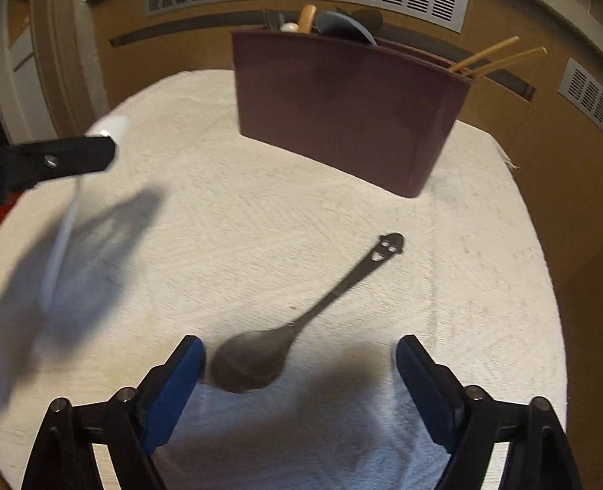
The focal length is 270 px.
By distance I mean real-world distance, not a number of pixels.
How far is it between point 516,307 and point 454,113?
0.449 ft

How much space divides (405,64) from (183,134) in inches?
8.44

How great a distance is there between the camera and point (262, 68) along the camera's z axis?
0.175 m

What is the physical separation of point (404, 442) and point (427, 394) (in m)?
0.040

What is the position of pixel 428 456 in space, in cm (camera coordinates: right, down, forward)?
(6.0, 9.6, 8.5)

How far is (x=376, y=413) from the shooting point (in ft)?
0.327

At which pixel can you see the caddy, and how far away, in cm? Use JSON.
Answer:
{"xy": [346, 108], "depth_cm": 16.9}

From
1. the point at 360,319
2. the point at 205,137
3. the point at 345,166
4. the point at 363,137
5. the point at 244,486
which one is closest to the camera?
the point at 244,486

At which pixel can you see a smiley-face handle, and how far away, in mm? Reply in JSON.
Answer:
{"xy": [303, 326], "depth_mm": 126}

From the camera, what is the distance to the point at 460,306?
5.42 inches

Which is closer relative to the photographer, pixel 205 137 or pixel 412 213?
pixel 412 213

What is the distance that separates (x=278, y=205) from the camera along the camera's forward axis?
0.179m

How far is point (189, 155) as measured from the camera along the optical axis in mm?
213

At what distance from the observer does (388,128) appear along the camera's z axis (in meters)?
0.164

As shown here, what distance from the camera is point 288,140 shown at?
0.217 metres

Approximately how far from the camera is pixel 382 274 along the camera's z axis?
149mm

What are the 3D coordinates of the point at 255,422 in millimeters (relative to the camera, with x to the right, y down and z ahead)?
(-20, 75, 95)

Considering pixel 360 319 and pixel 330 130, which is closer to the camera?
pixel 360 319

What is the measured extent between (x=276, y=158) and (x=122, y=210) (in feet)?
0.425
